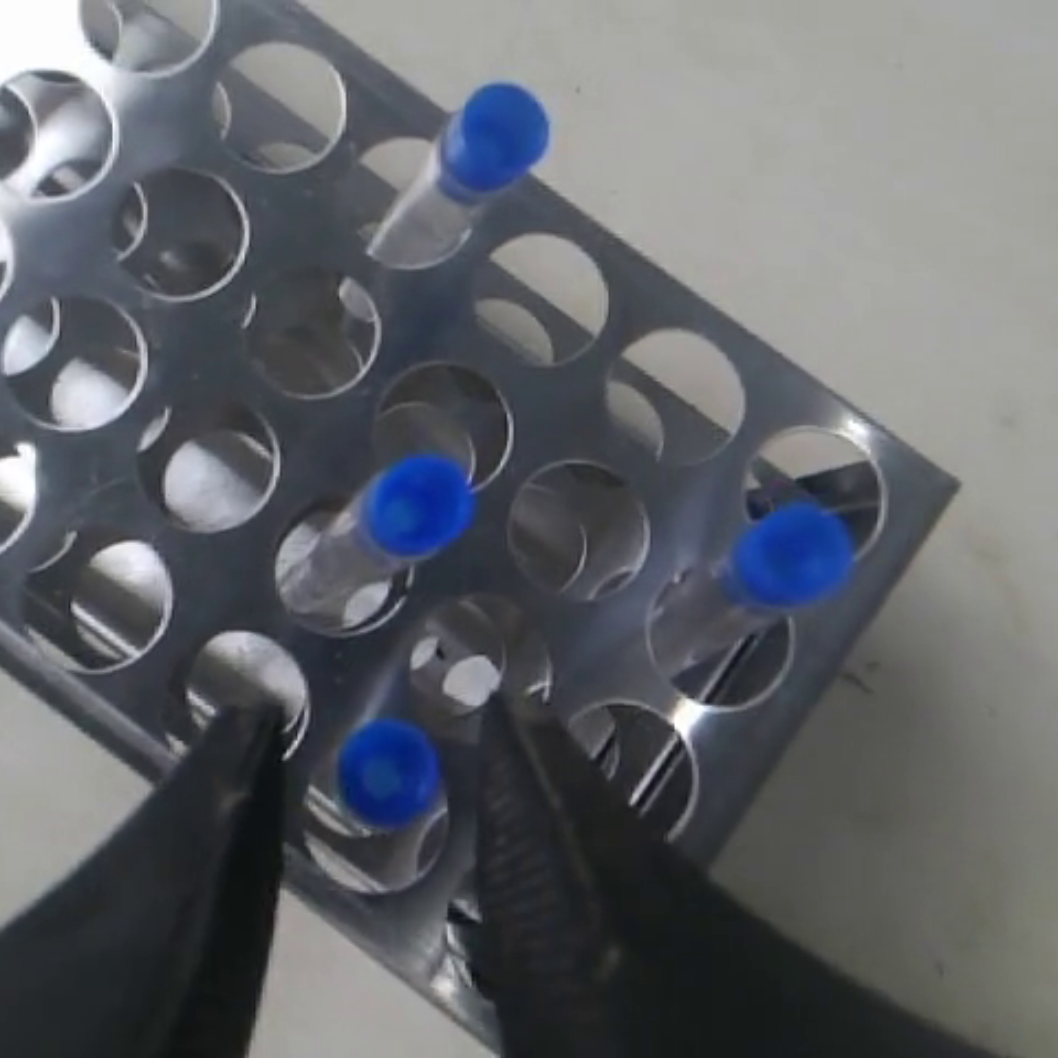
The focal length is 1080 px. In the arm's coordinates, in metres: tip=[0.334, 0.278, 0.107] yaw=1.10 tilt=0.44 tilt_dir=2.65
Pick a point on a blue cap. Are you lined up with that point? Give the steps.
Blue cap: pixel (386, 765)
Where the gripper would land: (380, 728)
Error right in the picture ≈ 0.001 m
Error up in the picture ≈ -0.005 m
Picture right, in the arm's axes = (cos(yaw), sin(yaw)) = (cos(1.10), sin(1.10)) = (0.454, 0.891)
Picture up, in the arm's axes = (-sin(yaw), cos(yaw)) = (-0.891, 0.454)
Move = error right * picture right + error up * picture up = 0.001 * (0.454, 0.891) + (-0.005) * (-0.891, 0.454) = (0.005, -0.001) m
Target = tip + move = (0.334, 0.278) + (0.005, -0.001) = (0.339, 0.277) m
Distance to move = sqrt(0.005^2 + (-0.001)^2) = 0.005 m
Lined up (within 0.02 m)? 0.005 < 0.02, so yes
